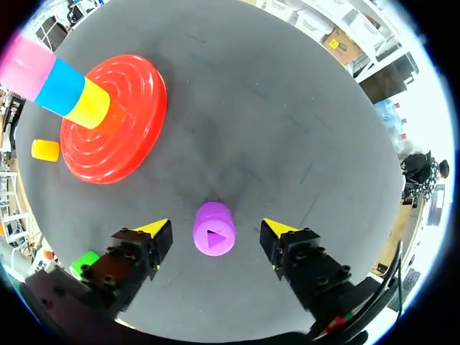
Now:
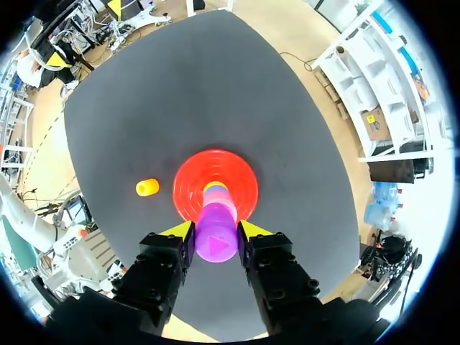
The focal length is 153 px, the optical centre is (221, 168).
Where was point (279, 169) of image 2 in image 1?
[188, 49]
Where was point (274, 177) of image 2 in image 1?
[184, 60]
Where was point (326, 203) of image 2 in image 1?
[308, 77]
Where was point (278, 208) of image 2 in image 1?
[211, 96]
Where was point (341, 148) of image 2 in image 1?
hidden
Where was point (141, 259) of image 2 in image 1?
on the gripper
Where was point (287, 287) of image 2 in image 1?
on the gripper
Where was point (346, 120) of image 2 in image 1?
hidden
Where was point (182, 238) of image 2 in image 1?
on the gripper
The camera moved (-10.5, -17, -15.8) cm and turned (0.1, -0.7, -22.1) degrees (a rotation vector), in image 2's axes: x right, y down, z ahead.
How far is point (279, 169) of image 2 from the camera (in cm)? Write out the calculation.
Match in image 1: (188, 49)
Lens distortion: too large to triangulate
Estimated depth ≈ 31.7 cm
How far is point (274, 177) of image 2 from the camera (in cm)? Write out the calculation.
Match in image 1: (184, 60)
Lens distortion: too large to triangulate
Estimated depth ≈ 31.6 cm
